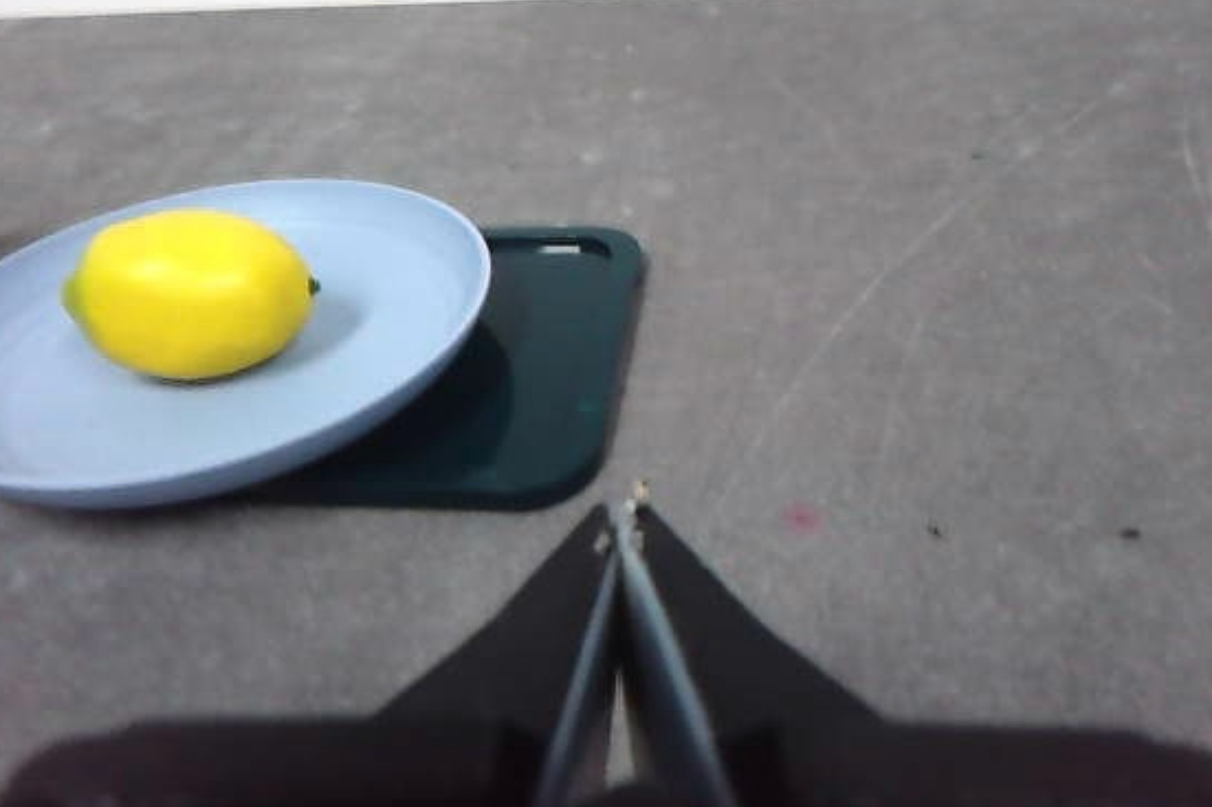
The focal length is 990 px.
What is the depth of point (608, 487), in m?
0.306
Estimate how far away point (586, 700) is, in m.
0.094
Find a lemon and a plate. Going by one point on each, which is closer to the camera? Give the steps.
Lemon: pixel (192, 289), depth: about 32.1 cm
Plate: pixel (394, 308), depth: about 37.5 cm
Compare the depths: 32.1 < 37.5
Answer: lemon
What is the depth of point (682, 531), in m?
0.289
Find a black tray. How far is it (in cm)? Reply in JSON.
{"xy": [548, 366], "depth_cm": 35.2}
